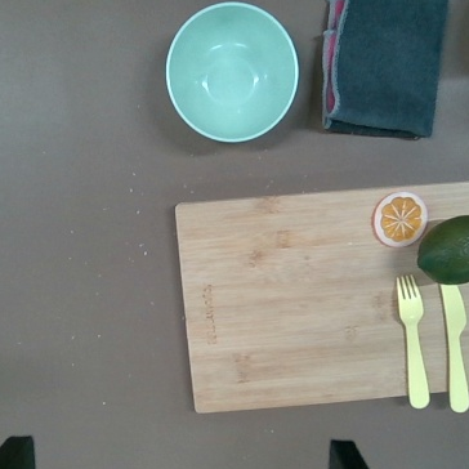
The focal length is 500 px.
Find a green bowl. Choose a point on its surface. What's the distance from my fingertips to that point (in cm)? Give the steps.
Where the fingertips would meet: pixel (186, 451), depth: about 16.4 cm
Green bowl: pixel (232, 68), depth: about 48.8 cm
Forward = object depth - fingertip depth = 48.8 - 16.4 = 32.4 cm
Right of the fingertips: about 2.4 cm
Down from the fingertips: about -25.7 cm
Total distance = sqrt(forward^2 + right^2 + down^2) = sqrt(32.4^2 + 2.4^2 + (-25.7)^2) = 41.4 cm
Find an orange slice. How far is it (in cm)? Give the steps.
Position in the image: (401, 215)
Edge pixels: (400, 192), (400, 246)
Size in pixels = 246 - 192 = 54 px
Actual size: about 5.7 cm
Depth = focal length * actual size / size in pixels = 500 * 5.7 / 54 = 52.8 cm
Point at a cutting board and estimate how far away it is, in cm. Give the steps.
Position in the image: (291, 318)
Edge pixels: (331, 192), (348, 399)
Size in pixels = sqrt((348 - 331)^2 + (399 - 192)^2) = 208 px
Actual size: about 23.8 cm
Depth = focal length * actual size / size in pixels = 500 * 23.8 / 208 = 57.2 cm
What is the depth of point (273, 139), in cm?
51.8
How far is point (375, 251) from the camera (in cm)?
53.2
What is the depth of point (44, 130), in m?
0.511
